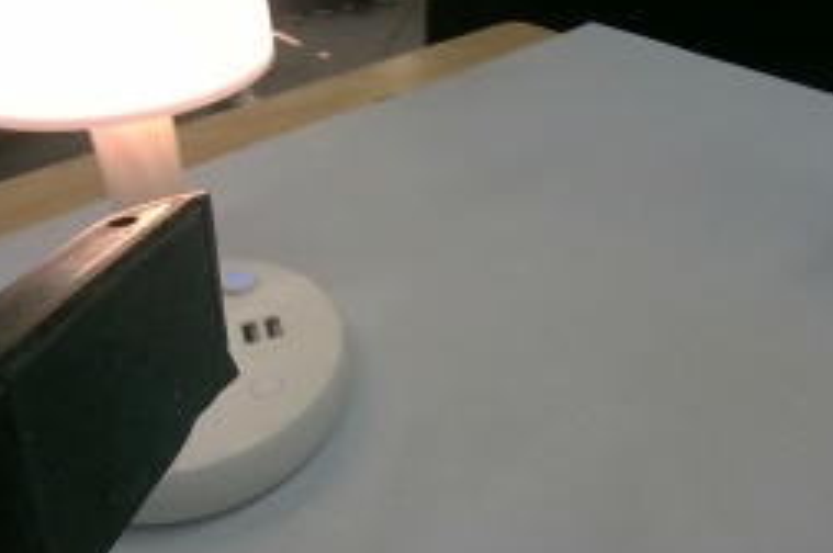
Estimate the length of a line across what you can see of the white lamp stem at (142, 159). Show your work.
Actual size: about 2.1 cm
Endpoints: (103, 169), (176, 151)
Size in the image = sqrt((176 - 103)^2 + (169 - 151)^2) = 75 px
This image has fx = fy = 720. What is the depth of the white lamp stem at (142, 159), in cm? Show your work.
Depth = focal length * actual size / size in the image = 720 * 2.1 / 75 = 20.2 cm
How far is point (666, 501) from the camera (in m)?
0.256
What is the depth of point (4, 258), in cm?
34.9
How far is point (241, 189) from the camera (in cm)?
41.6
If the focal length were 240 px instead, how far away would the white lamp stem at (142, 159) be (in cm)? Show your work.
Depth = focal length * actual size / size in the image = 240 * 2.1 / 75 = 6.7 cm
